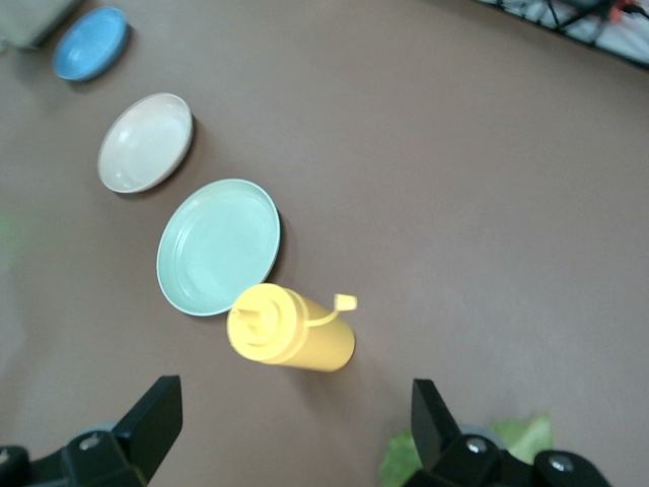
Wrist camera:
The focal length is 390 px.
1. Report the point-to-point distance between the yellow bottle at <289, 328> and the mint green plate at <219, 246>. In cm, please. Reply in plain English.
Roughly 28.5 cm in a straight line.
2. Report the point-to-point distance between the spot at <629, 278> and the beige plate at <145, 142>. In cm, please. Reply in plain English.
Roughly 72.5 cm in a straight line.
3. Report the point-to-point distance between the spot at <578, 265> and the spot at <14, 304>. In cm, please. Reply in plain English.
Roughly 85.6 cm in a straight line.
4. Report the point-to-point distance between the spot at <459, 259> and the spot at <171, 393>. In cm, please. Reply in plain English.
Roughly 35.5 cm in a straight line.
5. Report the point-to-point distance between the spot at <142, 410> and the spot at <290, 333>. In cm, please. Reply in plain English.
Roughly 18.4 cm in a straight line.
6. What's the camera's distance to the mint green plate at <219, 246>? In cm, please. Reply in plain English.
Around 55.3 cm.
